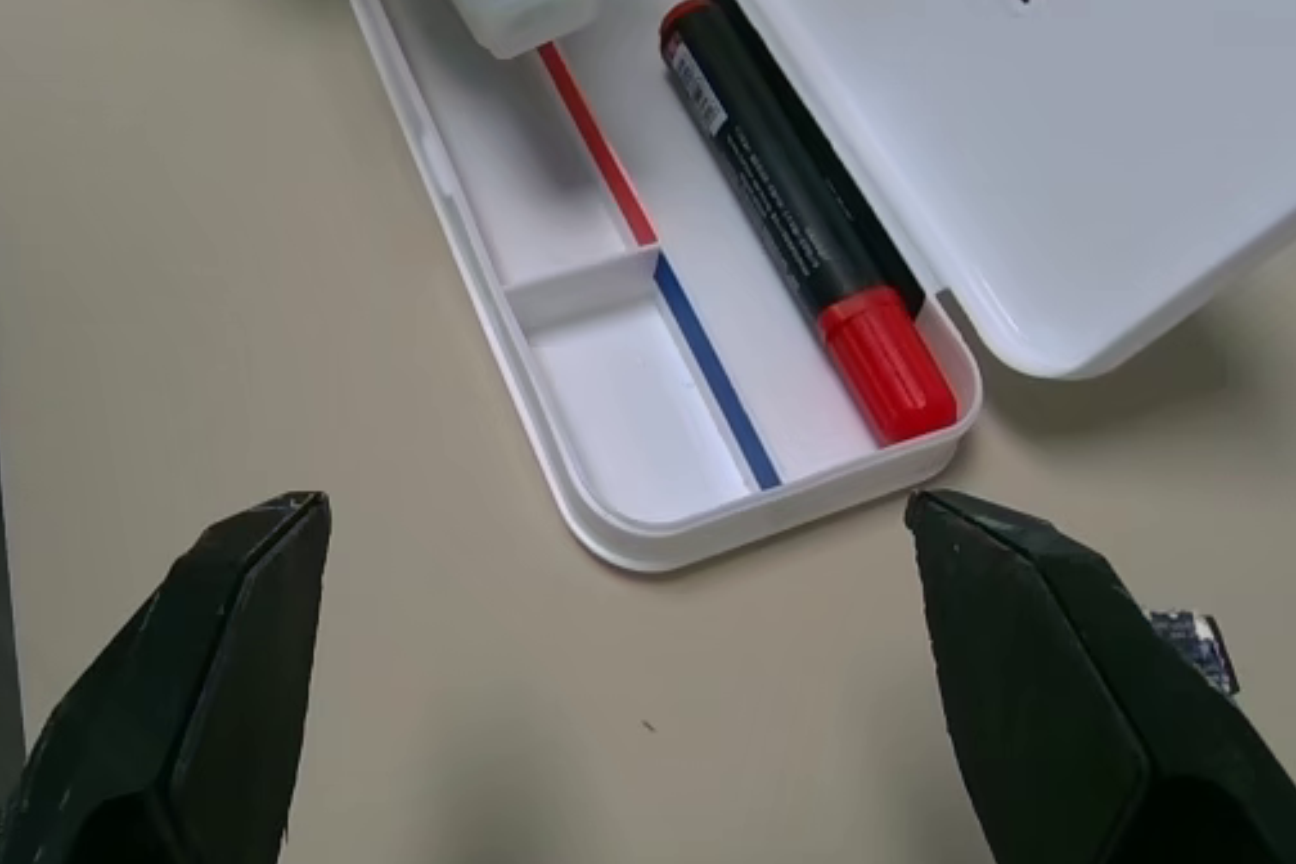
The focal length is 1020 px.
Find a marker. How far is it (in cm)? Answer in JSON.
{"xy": [883, 361], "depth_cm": 19.8}
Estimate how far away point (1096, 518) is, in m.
0.202
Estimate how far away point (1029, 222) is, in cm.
19.0
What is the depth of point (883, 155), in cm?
21.6
